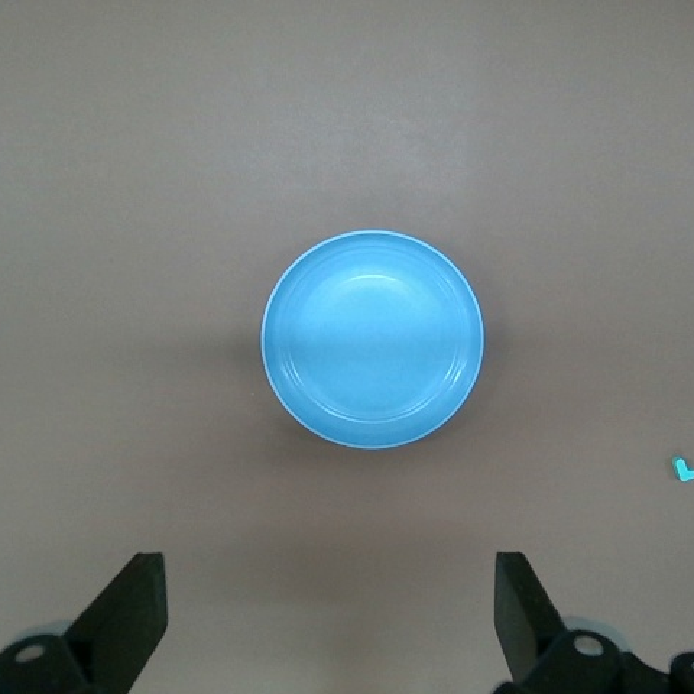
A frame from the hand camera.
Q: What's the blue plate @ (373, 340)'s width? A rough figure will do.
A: 20 centimeters
